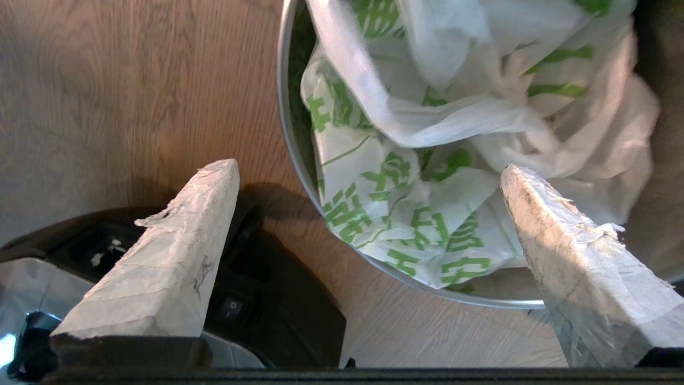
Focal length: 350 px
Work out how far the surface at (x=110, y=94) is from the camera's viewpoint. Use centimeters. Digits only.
51.5
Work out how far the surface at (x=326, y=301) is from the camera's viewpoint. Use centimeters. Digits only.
60.2
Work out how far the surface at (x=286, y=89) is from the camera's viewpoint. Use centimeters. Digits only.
14.1
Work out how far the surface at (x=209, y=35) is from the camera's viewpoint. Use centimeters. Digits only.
44.2
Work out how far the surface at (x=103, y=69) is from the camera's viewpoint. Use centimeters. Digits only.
49.7
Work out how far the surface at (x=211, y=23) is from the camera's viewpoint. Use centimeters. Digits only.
43.4
